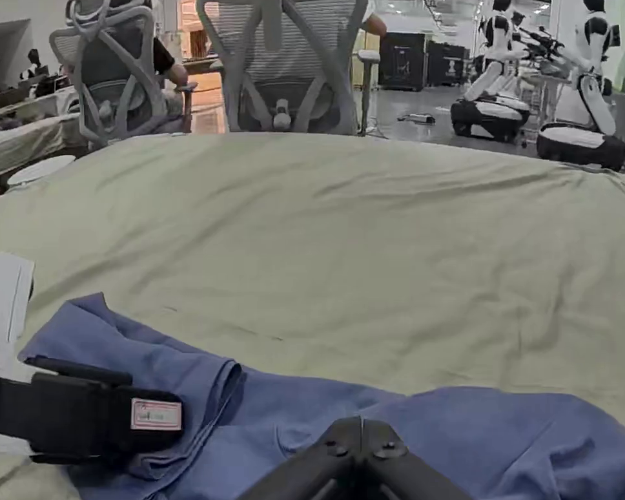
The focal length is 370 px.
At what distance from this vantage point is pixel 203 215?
550 millimetres

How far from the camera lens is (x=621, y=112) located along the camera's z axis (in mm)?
2448

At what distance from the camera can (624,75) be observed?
2.130 meters

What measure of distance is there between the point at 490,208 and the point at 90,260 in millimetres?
595

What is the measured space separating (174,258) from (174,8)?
8.254m

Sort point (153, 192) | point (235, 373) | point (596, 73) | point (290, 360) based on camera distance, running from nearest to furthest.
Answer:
point (235, 373) < point (290, 360) < point (153, 192) < point (596, 73)

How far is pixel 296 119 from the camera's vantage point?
117.5 centimetres

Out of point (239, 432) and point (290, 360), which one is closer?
point (239, 432)

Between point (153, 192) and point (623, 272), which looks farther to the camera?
point (153, 192)

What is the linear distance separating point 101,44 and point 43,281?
52.51 inches

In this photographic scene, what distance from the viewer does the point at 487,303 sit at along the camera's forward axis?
1.071 feet

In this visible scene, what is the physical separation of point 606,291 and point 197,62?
2.112 m

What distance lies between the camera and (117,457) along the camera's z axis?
0.604ft

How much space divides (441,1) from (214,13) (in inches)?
299.41

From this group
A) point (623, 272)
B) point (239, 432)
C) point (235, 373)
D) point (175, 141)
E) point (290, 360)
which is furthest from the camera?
point (175, 141)

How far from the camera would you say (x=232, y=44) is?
103.3 cm

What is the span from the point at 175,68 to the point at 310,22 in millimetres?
895

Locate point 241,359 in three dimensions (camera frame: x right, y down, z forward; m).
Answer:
(-0.059, 0.087, 0.287)

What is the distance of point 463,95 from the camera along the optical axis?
3.226m

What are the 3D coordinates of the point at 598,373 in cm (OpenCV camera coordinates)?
(23.5, 10.3, 23.0)

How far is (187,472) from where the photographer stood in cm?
18.6

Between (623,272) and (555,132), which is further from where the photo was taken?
(555,132)

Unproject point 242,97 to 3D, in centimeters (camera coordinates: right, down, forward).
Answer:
(-25.4, -52.4, 120.3)
